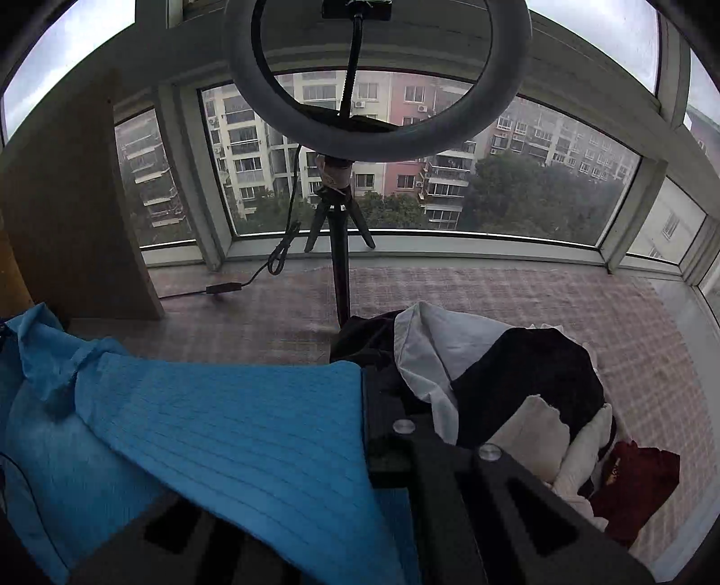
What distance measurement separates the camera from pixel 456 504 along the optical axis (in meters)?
0.047

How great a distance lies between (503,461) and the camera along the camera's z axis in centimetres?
5.8

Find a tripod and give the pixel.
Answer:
(342,180)

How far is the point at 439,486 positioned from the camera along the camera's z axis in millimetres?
52

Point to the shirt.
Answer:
(216, 432)

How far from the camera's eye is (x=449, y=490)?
2.01 inches

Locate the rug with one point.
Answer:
[495, 288]
